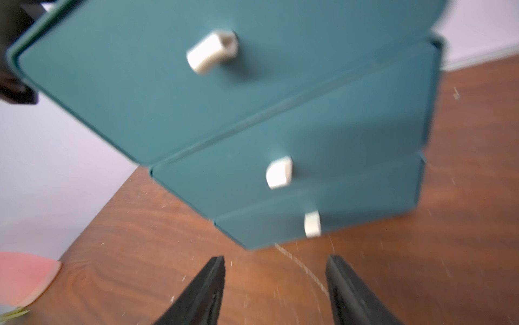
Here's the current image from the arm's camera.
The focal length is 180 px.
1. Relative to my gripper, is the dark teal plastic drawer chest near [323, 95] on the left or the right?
Hmm, right.
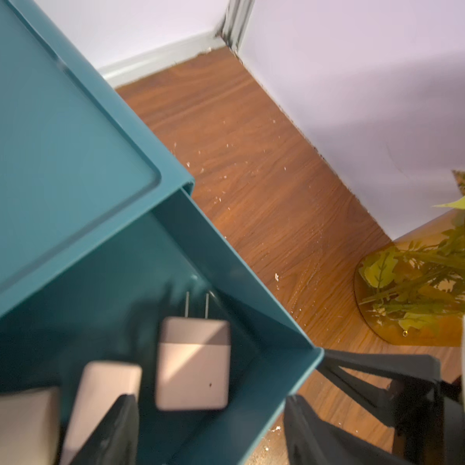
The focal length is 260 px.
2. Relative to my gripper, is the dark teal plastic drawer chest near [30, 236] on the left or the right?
Hmm, left.
